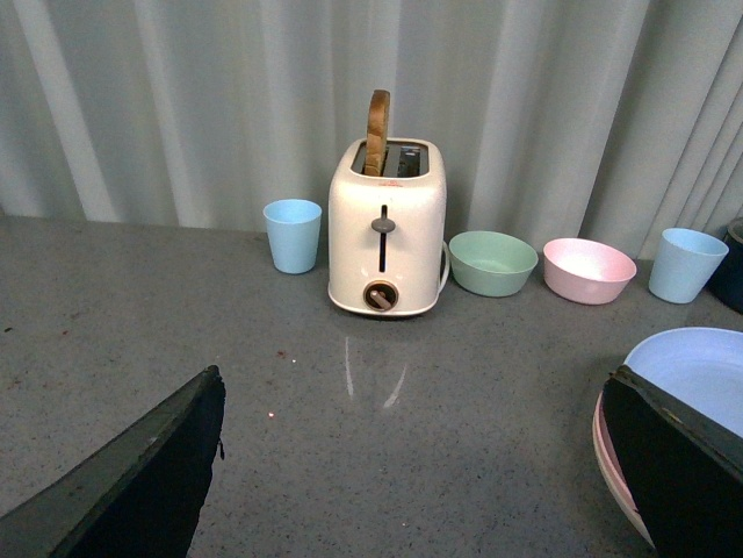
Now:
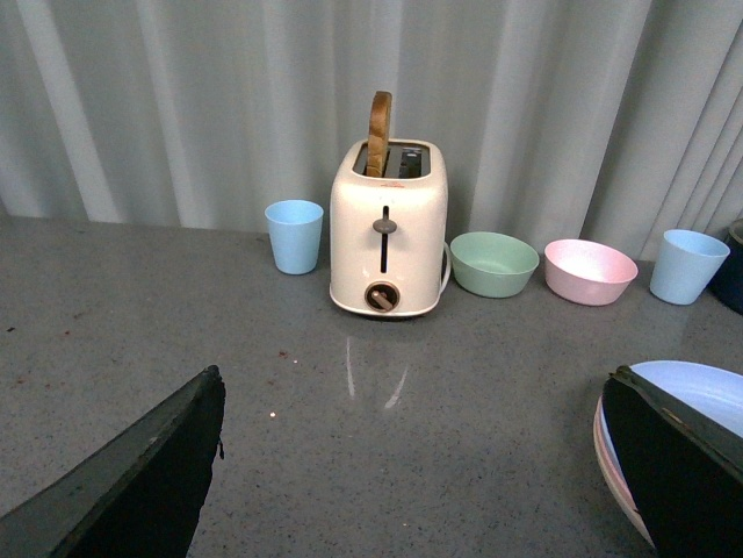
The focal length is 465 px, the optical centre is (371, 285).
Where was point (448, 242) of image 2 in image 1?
[447, 241]
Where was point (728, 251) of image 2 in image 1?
[727, 250]
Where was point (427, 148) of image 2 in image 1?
[426, 147]
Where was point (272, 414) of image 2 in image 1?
[270, 414]
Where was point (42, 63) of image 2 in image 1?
[39, 62]
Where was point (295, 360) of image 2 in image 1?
[293, 360]
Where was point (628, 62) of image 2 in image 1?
[627, 60]
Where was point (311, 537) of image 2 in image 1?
[310, 537]
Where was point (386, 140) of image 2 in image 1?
[384, 138]
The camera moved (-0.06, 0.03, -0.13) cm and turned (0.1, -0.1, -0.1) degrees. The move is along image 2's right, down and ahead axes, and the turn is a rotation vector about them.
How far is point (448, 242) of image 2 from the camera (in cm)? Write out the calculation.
In image 1: (447, 241)
Lens distortion: small
Corrected for the turn = (447, 241) rotated by (-0.1, 0.1, 0.1) degrees = (448, 242)
Disparity in x = 448 − 448 = 0 px, too small to triangulate
Depth by eye ≈ 75.4 cm
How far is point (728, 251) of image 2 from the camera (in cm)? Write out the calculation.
In image 1: (727, 250)
Lens distortion: small
Corrected for the turn = (727, 250) rotated by (-0.1, 0.1, 0.1) degrees = (728, 251)
Disparity in x = 728 − 728 = 0 px, too small to triangulate
Depth by eye ≈ 59.1 cm
